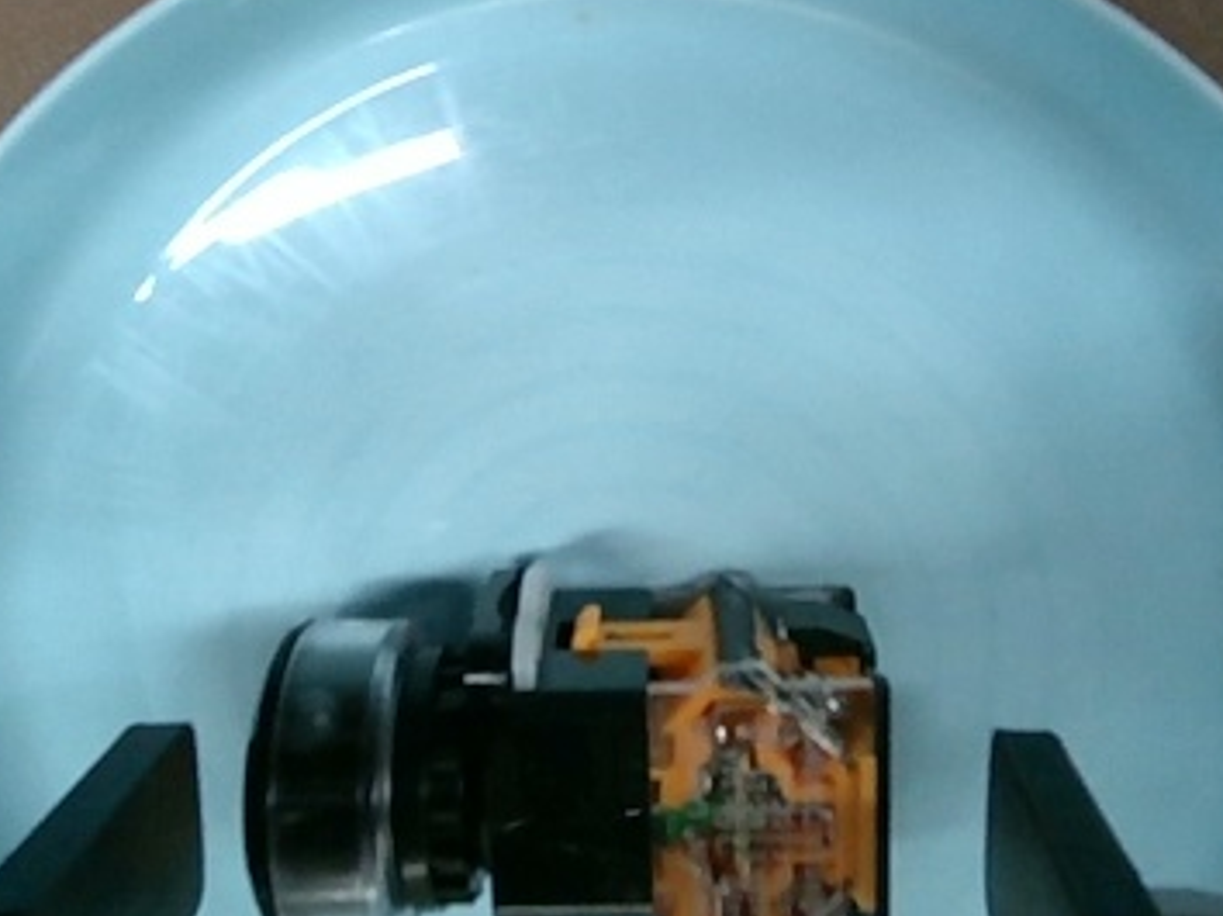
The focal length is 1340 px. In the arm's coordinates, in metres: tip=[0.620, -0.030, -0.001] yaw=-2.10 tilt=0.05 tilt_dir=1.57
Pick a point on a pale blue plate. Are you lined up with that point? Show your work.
Pale blue plate: pixel (599, 112)
Going straight down, the gripper lands at: (593, 805)
Gap right in the picture ≈ 0.003 m
Gap up in the picture ≈ 0.084 m
Picture right, in the arm's axes = (cos(yaw), sin(yaw)) = (cos(-2.10), sin(-2.10)) = (-0.505, -0.863)
Picture up, in the arm's axes = (-sin(yaw), cos(yaw)) = (0.863, -0.505)
Move = gap right × picture right + gap up × picture up = 0.003 × (-0.505, -0.863) + 0.084 × (0.863, -0.505) = (0.071, -0.045) m
Target = tip + move = (0.620, -0.030) + (0.071, -0.045) = (0.691, -0.075) m
Distance to move = √(0.071² + (-0.045)²) = 0.084 m
Lined up (within 0.02 m)? 0.084 ≥ 0.02, so no
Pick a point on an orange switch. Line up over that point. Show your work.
Orange switch: pixel (582, 786)
Going straight down, the gripper lands at: (593, 805)
Gap right in the picture ≈ 0.002 m
Gap up in the picture ≈ 0.015 m
Picture right, in the arm's axes = (cos(yaw), sin(yaw)) = (cos(-2.10), sin(-2.10)) = (-0.505, -0.863)
Picture up, in the arm's axes = (-sin(yaw), cos(yaw)) = (0.863, -0.505)
Move = gap right × picture right + gap up × picture up = 0.002 × (-0.505, -0.863) + 0.015 × (0.863, -0.505) = (0.012, -0.009) m
Target = tip + move = (0.620, -0.030) + (0.012, -0.009) = (0.632, -0.039) m
Distance to move = √(0.012² + (-0.009)²) = 0.015 m
Lined up before moving (within 0.02 m)? 0.015 < 0.02, so yes
